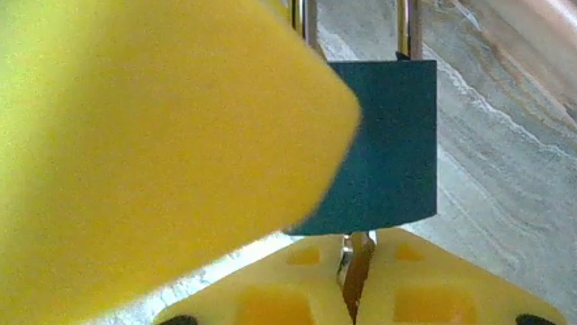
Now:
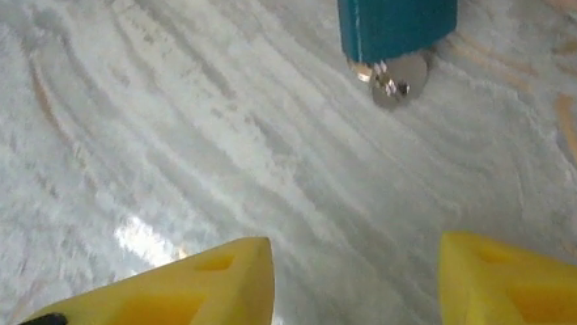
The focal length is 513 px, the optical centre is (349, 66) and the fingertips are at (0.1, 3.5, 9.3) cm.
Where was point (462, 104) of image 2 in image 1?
[529, 165]
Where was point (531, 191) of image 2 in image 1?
out of view
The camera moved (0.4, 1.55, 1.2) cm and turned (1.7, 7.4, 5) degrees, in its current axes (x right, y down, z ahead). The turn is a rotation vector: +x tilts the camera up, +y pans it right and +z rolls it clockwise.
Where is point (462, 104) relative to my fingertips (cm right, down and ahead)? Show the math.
Same point in image 1: (529, 165)
Lens distortion: small
Corrected for the turn = (529, 165) rotated by (-1.7, -7.4, -5) degrees = (467, 164)
Parallax in y = 164 - 104 = 60 px
Pixels from centre = 164 - 66 = 98 px
Depth = (focal length * move down - pixels from centre * move ahead) / parallax = (513 * 1.55 - 98 * 1.2) / 60 = (795.15 - 117.6) / 60 = 677.55 / 60 = 11.3 cm
Right of the camera = (x - centre x) * depth / focal length = (462 - 349) * 11.3 / 513 = 2.5 cm
Down from the camera = (y - centre y) * depth / focal length = (104 - 66) * 11.3 / 513 = 0.8 cm
From the fingertips = (right, down, depth) - fingertips = (2.5, 0.8, 11.3) - (0.1, 3.5, 9.3) = (2.4, -2.7, 2.0) cm
Is that point where the fingertips would close? no
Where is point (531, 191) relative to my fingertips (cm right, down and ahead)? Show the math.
Same point in image 1: out of view, so can't triangulate
Depth ~ 10.6 cm
Right of the camera = (x - centre x) * depth / focal length = (531 - 349) * 10.6 / 513 = 3.8 cm
Down from the camera = (y - centre y) * depth / focal length = (191 - 66) * 10.6 / 513 = 2.6 cm
From the fingertips = (right, down, depth) - fingertips = (3.8, 2.6, 10.6) - (0.1, 3.5, 9.3) = (3.7, -0.9, 1.3) cm
Is that point where the fingertips would close? no
